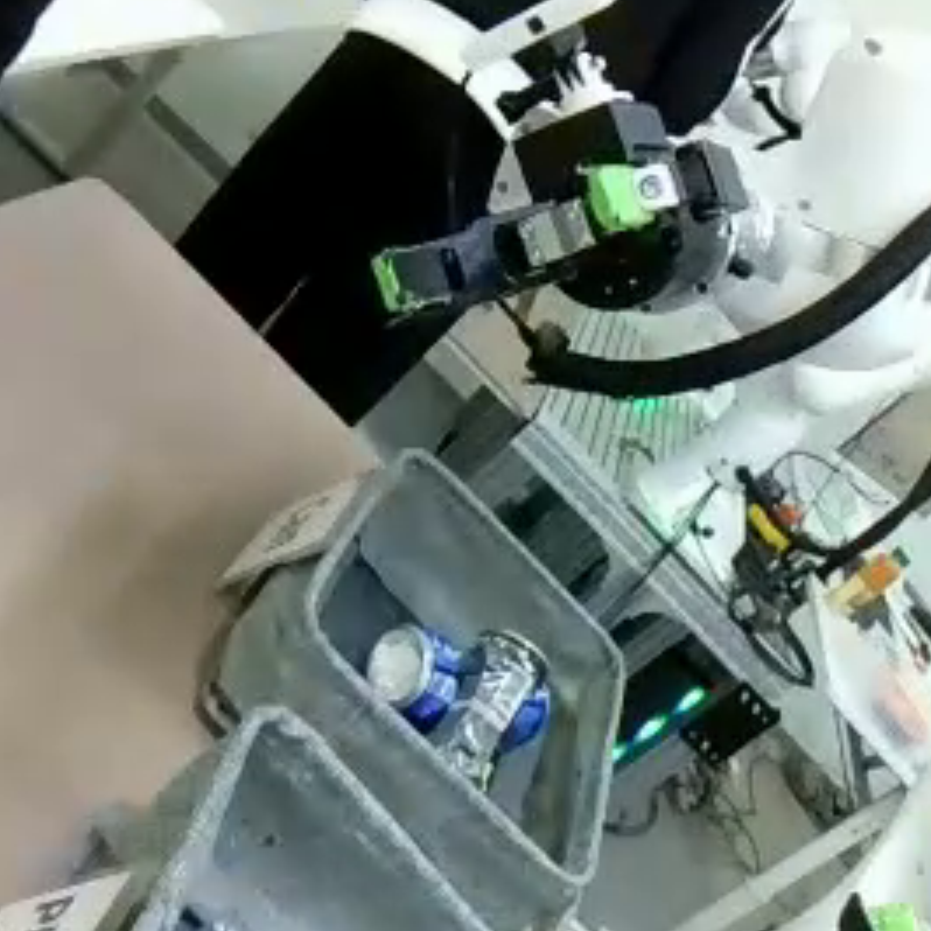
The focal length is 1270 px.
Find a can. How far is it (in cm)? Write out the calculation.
Location: (414, 659)
Endpoints: (380, 642), (453, 702)
Size in the image = sqrt((453 - 380)^2 + (702 - 642)^2) = 94 px
Real size: about 5.8 cm
Depth = focal length * real size / size in the image = 1270 * 5.8 / 94 = 78.4 cm
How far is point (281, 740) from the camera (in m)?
0.52
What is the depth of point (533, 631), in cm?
90.6
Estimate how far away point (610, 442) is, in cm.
200.9
